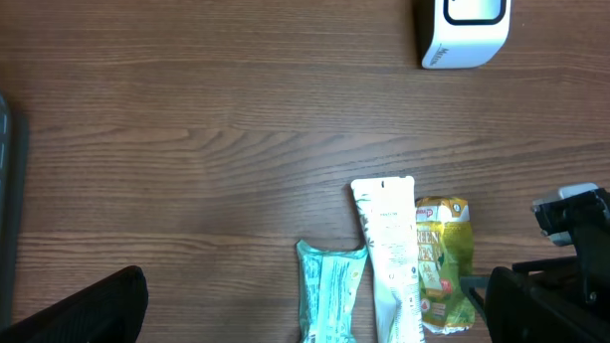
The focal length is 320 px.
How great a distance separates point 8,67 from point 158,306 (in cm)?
33.7

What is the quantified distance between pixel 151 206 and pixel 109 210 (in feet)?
0.15

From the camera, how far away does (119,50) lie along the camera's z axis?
1.313ft

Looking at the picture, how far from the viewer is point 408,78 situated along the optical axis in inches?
16.15

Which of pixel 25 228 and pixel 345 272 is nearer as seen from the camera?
pixel 345 272

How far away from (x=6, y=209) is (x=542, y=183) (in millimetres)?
627

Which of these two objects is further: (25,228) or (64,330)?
(25,228)

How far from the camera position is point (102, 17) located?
0.41 meters

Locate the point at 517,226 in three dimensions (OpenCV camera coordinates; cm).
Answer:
(26.0, 6.7, 38.6)

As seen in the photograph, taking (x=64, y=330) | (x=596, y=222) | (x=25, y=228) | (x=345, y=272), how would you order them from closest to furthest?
(x=64, y=330), (x=596, y=222), (x=345, y=272), (x=25, y=228)

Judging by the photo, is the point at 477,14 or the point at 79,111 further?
the point at 79,111

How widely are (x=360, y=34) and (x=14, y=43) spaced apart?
0.43 m

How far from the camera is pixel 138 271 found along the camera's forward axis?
0.303 feet

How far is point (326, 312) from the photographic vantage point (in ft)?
1.09

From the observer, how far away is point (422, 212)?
343 mm

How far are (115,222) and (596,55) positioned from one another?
2.137ft

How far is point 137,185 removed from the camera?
37.5 cm

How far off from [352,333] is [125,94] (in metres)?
0.39

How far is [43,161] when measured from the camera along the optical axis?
37.5 centimetres

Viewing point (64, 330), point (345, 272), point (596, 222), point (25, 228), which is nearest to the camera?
point (64, 330)

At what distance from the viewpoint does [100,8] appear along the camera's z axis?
0.41m

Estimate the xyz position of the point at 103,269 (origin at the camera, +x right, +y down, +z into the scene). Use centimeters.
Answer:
(-22.2, 10.9, 35.9)

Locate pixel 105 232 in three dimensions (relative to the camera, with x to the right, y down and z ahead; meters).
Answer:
(-0.224, 0.068, 0.365)
